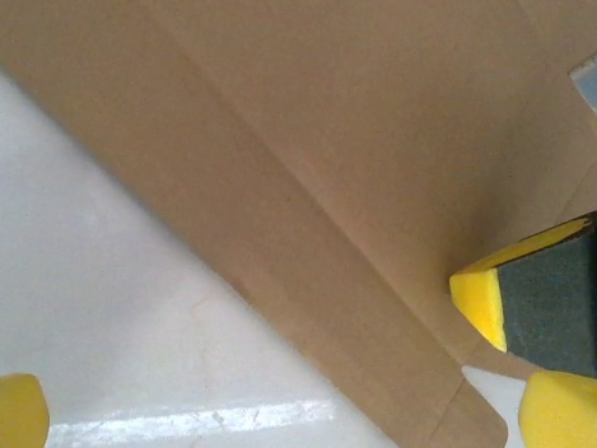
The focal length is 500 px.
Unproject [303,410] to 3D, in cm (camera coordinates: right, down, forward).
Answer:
(0.2, 8.2, 22.1)

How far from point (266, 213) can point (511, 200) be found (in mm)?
143

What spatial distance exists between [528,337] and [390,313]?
6.0cm

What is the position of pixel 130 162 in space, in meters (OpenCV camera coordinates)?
(-0.061, -0.022, 0.179)

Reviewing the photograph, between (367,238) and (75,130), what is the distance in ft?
0.428

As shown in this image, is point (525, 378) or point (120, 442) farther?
point (525, 378)

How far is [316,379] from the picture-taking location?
223 millimetres

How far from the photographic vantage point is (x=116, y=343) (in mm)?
182

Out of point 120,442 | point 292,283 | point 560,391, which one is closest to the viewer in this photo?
point 560,391

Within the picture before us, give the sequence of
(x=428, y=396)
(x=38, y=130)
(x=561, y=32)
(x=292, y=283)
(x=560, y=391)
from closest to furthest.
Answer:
(x=560, y=391) < (x=38, y=130) < (x=292, y=283) < (x=428, y=396) < (x=561, y=32)

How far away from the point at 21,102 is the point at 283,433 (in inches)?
6.56

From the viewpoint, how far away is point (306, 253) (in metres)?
0.216

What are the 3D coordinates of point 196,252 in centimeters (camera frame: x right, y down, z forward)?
(-4.0, 1.1, 19.3)

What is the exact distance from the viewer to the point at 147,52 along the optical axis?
0.179m

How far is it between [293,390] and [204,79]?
135 mm

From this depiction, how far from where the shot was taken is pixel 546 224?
28.6cm

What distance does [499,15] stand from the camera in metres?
0.258

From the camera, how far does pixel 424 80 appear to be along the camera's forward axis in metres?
0.239

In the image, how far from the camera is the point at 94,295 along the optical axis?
0.177 m

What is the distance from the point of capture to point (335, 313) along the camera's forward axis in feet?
0.739

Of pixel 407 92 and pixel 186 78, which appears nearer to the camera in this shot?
pixel 186 78

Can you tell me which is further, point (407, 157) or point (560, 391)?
point (407, 157)

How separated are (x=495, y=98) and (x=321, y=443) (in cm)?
19.0
